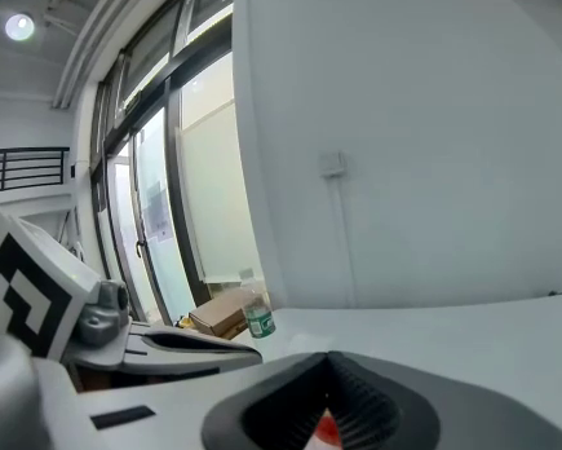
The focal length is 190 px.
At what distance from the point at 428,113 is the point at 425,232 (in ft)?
1.295

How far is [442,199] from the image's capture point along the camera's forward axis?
477 millimetres

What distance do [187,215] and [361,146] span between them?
1.353 metres

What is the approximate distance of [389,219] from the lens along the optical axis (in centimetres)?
56.9

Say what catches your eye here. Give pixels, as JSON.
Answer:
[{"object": "apple", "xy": [326, 431]}]

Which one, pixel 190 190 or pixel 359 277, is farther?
pixel 190 190

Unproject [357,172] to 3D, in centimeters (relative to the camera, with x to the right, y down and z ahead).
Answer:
(24.6, -18.1, 61.3)

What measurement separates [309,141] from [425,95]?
1.410 ft

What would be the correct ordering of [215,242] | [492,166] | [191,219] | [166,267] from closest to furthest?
[492,166] → [215,242] → [191,219] → [166,267]

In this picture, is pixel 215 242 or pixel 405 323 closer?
pixel 405 323

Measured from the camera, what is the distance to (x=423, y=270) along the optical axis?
1.687 ft

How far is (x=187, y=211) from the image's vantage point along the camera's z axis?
1.521m

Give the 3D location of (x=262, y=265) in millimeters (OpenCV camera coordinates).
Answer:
(-78, 167, 811)

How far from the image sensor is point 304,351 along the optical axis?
34.7cm

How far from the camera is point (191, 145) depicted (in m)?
1.464

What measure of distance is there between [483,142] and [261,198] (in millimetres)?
813

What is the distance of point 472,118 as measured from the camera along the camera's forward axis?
1.324 feet

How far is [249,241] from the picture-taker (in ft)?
4.032
